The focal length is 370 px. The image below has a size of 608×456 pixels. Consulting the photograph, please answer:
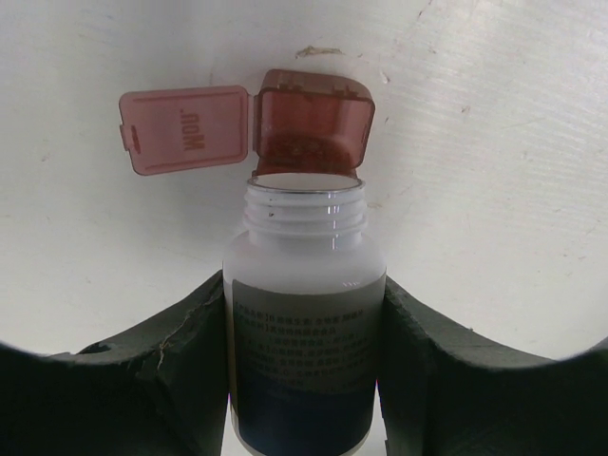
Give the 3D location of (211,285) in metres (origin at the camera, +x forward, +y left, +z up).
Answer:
(0.120, 0.030, -0.017)

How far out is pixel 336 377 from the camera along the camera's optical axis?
0.343 ft

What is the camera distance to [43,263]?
205mm

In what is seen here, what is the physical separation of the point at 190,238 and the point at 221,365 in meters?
0.091

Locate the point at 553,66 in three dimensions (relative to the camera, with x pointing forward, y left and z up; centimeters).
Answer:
(13.1, -8.9, 5.9)

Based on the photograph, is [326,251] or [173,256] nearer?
[326,251]

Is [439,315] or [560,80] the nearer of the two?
[439,315]

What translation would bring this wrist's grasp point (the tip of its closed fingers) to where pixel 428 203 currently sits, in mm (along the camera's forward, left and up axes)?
(24, -58, 31)

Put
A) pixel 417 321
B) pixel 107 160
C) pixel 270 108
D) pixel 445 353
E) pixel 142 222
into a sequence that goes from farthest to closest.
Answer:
pixel 142 222 → pixel 107 160 → pixel 270 108 → pixel 417 321 → pixel 445 353

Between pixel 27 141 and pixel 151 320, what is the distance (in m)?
0.116

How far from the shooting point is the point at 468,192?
0.552ft

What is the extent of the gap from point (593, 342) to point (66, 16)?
0.336 m

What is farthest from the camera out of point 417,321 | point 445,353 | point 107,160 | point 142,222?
point 142,222

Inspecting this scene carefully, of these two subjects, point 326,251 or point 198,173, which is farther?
point 198,173

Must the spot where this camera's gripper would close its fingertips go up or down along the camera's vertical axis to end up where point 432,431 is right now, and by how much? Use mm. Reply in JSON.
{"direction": "down", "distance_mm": 21}

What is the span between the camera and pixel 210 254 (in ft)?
0.650

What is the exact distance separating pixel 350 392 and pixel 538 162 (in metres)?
0.125

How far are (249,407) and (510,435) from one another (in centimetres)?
8.1

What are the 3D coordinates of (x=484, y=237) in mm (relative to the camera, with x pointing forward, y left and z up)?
(187, -91, -3)

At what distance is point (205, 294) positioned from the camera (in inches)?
4.36

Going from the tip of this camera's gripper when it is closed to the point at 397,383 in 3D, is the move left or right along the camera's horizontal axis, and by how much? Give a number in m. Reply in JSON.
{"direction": "right", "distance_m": 0.024}

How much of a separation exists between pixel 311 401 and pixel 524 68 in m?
0.134

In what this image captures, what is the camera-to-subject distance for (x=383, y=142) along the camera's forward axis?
15.2 cm

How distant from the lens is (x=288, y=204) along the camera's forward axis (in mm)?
97

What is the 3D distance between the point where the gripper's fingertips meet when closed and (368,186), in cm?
5.1

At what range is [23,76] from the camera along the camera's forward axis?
5.35 inches

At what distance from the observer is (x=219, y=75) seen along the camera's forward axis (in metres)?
0.135
